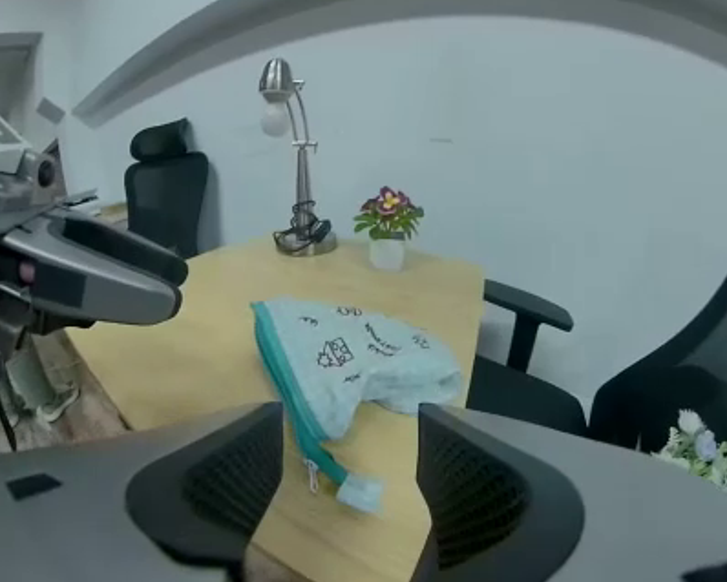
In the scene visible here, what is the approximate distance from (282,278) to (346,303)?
154 mm

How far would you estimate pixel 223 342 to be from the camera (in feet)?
1.056

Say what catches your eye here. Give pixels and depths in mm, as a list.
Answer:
- pouch [360,360]: 228 mm

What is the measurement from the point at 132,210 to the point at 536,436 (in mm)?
1552

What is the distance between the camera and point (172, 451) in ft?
0.201

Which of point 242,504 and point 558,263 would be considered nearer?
point 242,504

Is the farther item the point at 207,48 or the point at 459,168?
the point at 207,48

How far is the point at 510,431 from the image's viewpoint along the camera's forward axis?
0.081m

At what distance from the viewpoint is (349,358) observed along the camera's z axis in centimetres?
23.3

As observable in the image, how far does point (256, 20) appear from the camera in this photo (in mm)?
653

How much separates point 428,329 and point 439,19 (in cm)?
78.0

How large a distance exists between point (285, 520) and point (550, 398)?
67.1 centimetres

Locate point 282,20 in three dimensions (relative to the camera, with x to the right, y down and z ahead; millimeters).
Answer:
(-256, -875, 633)

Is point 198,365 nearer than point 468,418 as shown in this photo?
No

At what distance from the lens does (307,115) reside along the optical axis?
76.5 cm

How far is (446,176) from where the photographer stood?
708 mm

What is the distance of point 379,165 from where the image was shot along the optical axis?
30.01 inches

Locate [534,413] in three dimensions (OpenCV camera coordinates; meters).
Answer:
(0.383, 0.278, 0.546)
